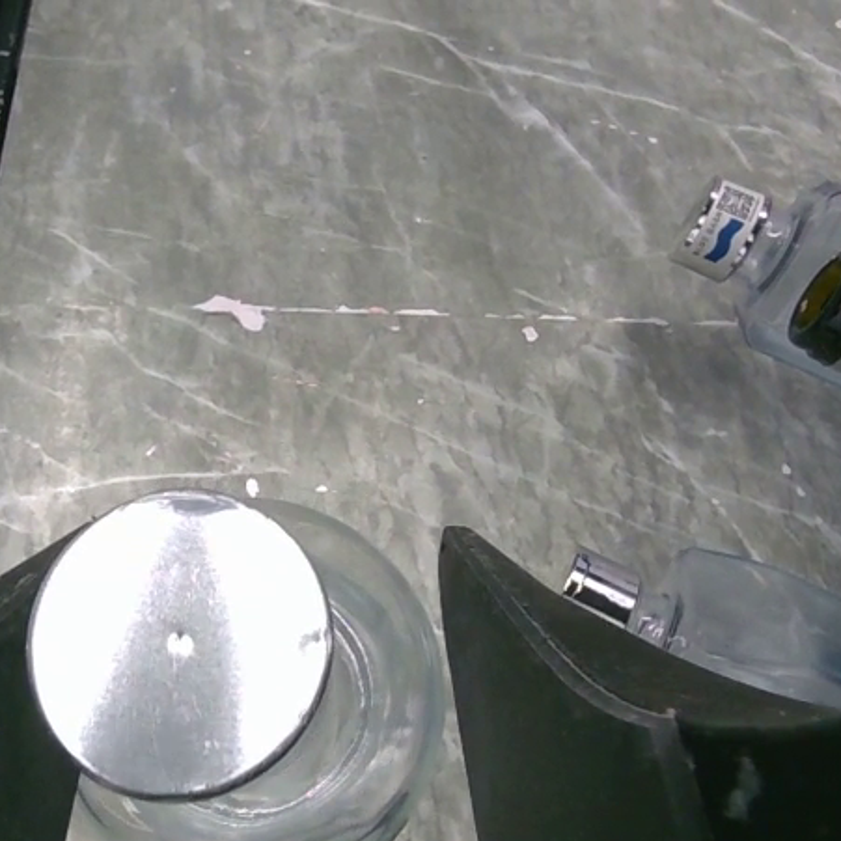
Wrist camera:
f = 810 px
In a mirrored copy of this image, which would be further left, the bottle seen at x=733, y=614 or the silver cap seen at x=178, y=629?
The bottle
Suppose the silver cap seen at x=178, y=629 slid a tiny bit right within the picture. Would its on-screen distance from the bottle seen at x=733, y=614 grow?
No
